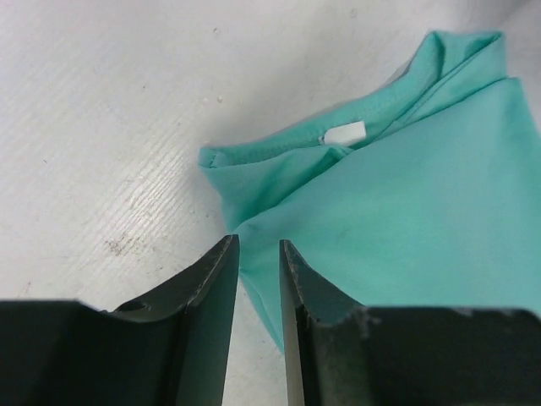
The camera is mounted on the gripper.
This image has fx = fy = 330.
- Along the viewing direction, how far away is the surface at x=225, y=141?
- From the viewpoint of this photo, the surface at x=225, y=141 is 7.9 inches away.
- Along the viewing direction, how far away is the surface at x=77, y=104?
- From the viewpoint of this photo, the surface at x=77, y=104 is 7.3 inches away.
- Along the viewing direction, how far away is the surface at x=381, y=111?
- From the viewpoint of this photo, the surface at x=381, y=111 is 8.2 inches away.
- Along the viewing direction, how far away is the surface at x=104, y=113?
- From the viewpoint of this photo, the surface at x=104, y=113 is 7.4 inches away.
- Along the viewing direction, how far away is the surface at x=302, y=85?
- From the viewpoint of this photo, the surface at x=302, y=85 is 8.0 inches away.
- Along the viewing direction, how far away is the surface at x=505, y=193?
- From the viewpoint of this photo, the surface at x=505, y=193 is 8.7 inches away.
- please estimate depth for the surface at x=286, y=46
- The scene depth at the surface at x=286, y=46 is 7.8 inches.
